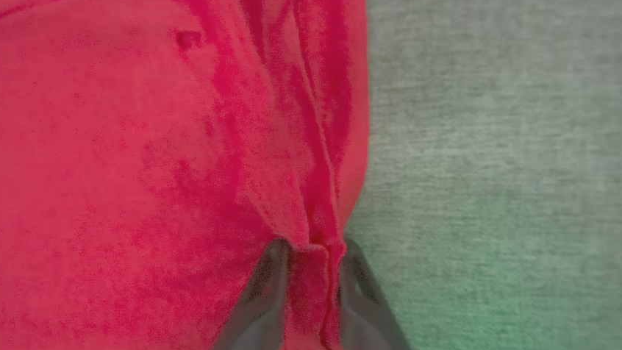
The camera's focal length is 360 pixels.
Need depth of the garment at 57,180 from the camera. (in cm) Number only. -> 10.5
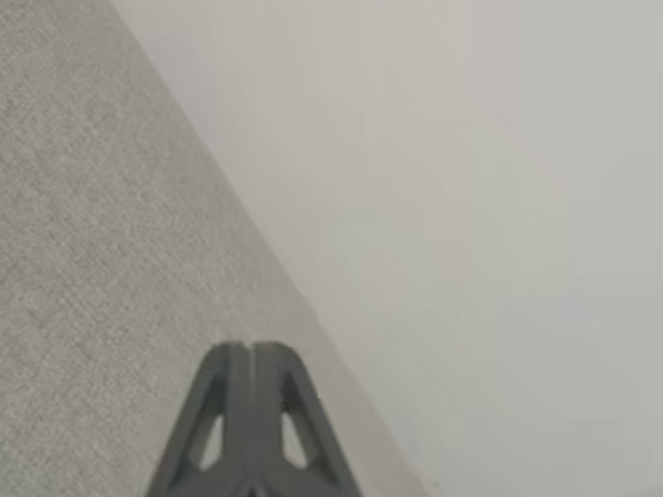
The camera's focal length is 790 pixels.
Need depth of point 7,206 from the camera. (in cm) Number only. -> 24.4
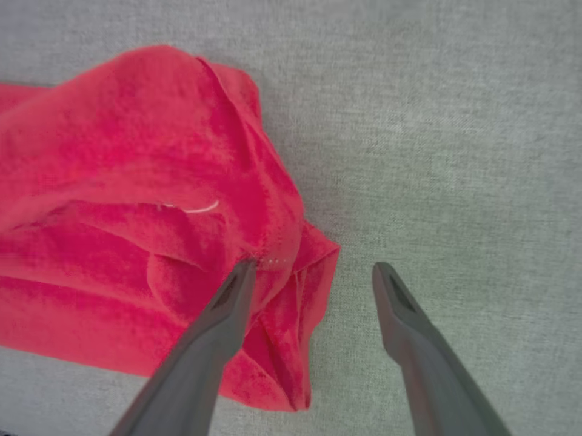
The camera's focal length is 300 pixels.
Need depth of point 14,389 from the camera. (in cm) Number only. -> 16.8
